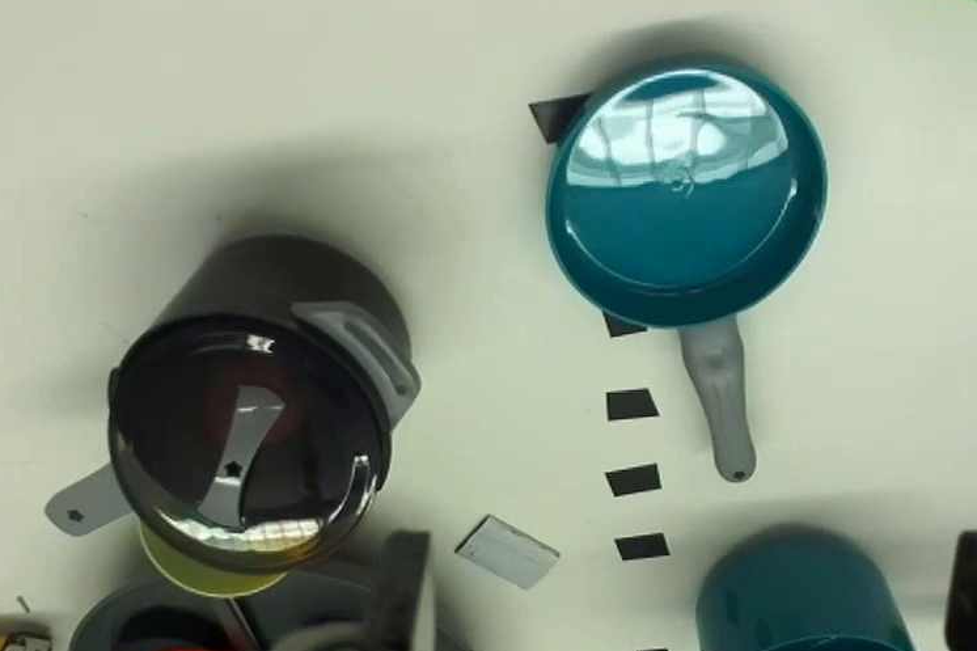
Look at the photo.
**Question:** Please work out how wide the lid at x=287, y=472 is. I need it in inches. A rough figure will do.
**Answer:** 5 inches.

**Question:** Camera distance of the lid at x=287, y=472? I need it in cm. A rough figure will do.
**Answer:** 41 centimetres.

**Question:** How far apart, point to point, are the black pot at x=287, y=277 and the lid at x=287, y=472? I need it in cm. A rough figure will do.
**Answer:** 8 centimetres.

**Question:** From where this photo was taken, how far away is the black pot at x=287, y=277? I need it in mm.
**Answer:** 390 millimetres.

